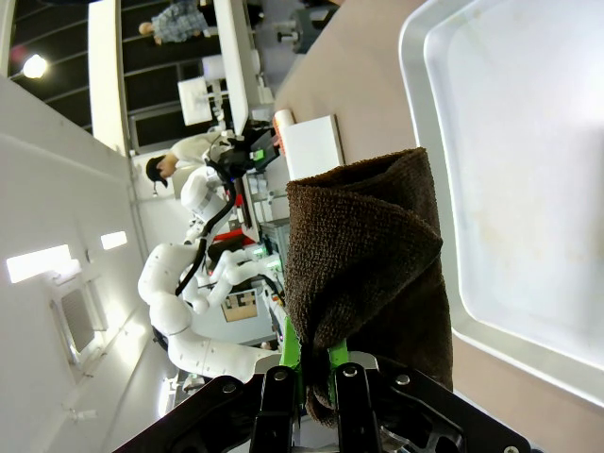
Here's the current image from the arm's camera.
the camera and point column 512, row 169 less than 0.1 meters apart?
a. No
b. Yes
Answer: a
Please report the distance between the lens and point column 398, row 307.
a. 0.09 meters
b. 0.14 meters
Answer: b
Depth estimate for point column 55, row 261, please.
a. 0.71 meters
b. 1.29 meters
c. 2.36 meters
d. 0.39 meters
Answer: c
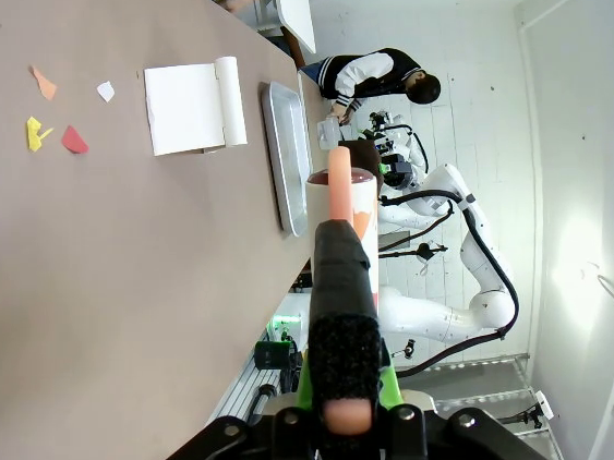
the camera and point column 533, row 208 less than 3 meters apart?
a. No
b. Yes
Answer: a
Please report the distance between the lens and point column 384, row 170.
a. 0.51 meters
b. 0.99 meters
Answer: b
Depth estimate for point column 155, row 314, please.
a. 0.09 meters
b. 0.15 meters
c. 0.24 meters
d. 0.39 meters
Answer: d
